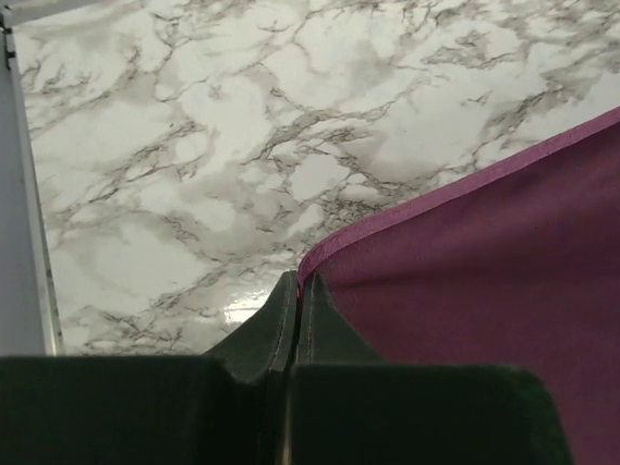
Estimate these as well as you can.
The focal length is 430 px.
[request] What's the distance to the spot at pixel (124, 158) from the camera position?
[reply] Around 42.1 cm.
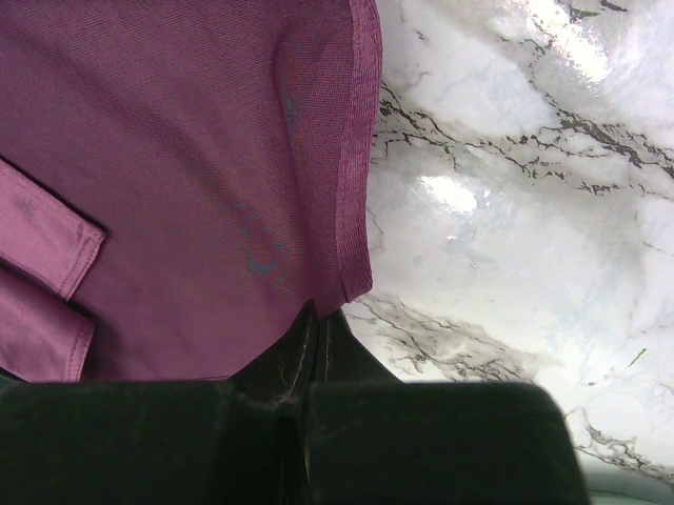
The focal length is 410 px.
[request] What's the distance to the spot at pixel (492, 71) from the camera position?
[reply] Around 11.9 cm.
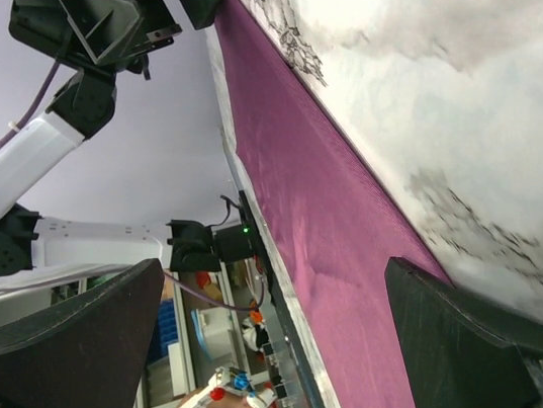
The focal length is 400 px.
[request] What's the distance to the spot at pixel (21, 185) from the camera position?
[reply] Around 52.1 cm.
